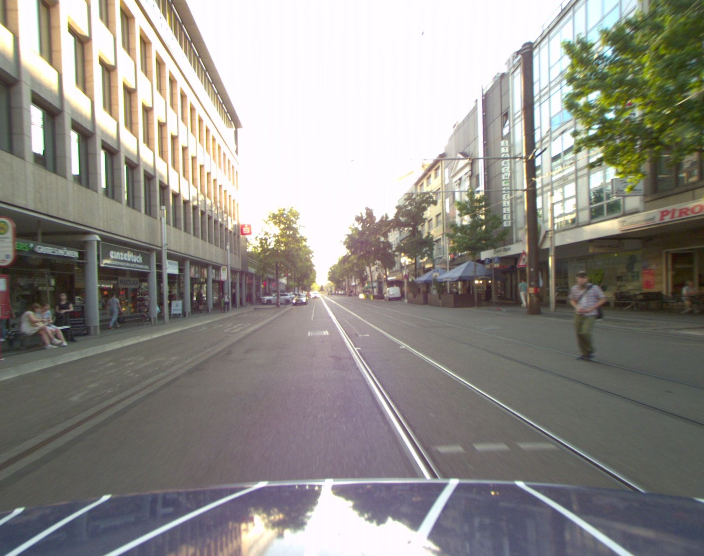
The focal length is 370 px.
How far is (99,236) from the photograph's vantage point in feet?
43.6

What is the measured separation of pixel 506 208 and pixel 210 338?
76.8ft

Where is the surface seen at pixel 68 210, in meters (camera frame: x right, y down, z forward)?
(-9.26, -2.19, 11.60)

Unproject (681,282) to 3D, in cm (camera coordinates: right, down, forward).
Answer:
(1382, 22, 1660)

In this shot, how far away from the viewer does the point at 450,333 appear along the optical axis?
529 inches

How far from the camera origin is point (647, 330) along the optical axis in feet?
38.9

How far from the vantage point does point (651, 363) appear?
25.2 feet

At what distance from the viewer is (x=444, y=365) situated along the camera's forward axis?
798 centimetres

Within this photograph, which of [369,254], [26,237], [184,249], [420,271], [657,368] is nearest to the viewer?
[657,368]

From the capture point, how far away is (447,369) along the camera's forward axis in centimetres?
757

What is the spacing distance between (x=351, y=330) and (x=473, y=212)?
13856 mm

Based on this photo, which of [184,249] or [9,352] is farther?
[184,249]

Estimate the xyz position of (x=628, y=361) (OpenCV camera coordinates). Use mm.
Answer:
(5601, 1723, 7881)

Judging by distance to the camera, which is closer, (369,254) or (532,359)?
(532,359)

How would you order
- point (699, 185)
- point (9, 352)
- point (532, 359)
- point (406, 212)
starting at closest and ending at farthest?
1. point (532, 359)
2. point (9, 352)
3. point (699, 185)
4. point (406, 212)

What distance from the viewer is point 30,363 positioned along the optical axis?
27.0ft

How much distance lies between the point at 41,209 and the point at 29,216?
556mm

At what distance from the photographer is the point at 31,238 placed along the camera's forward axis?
43.1ft

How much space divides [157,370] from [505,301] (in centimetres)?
2790

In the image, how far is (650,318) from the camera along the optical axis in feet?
47.9

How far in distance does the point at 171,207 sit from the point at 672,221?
72.2ft

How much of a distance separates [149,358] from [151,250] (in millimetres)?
10521

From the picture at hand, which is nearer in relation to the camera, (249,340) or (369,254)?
(249,340)
